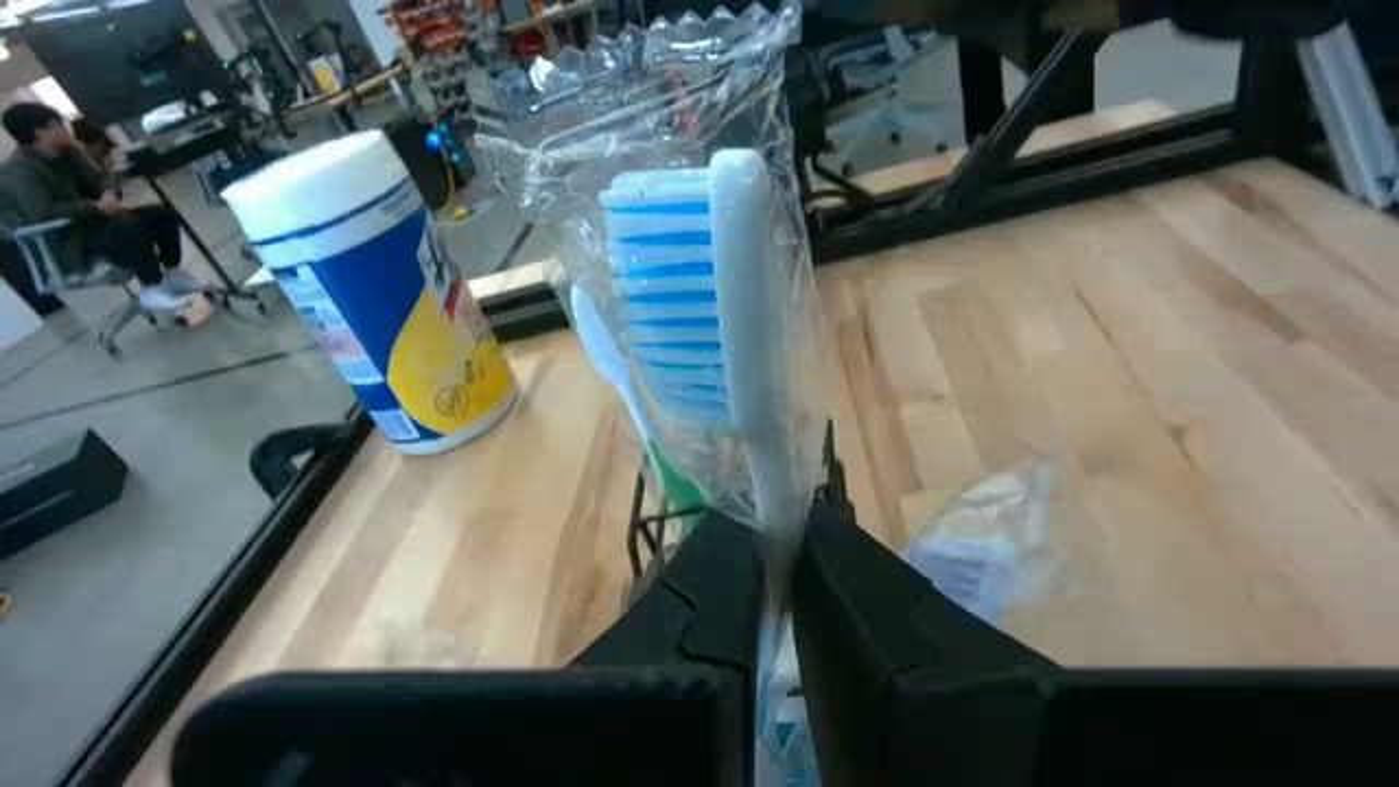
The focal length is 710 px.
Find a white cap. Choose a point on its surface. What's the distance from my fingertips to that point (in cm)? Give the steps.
Where the fingertips would meet: pixel (770, 526), depth ≈ 11.0 cm
White cap: pixel (328, 178), depth ≈ 44.4 cm
Forward = object depth − fingertip depth = 44.4 − 11.0 = 33.4 cm
Right of the fingertips ≈ -24.7 cm
Down from the fingertips ≈ -16.1 cm
Straight-line distance = √(forward² + right² + down²) = √(33.4² + (-24.7)² + (-16.1)²) = 44.6 cm
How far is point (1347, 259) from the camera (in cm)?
45.3
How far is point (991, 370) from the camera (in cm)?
45.8
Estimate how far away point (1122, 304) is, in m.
0.48
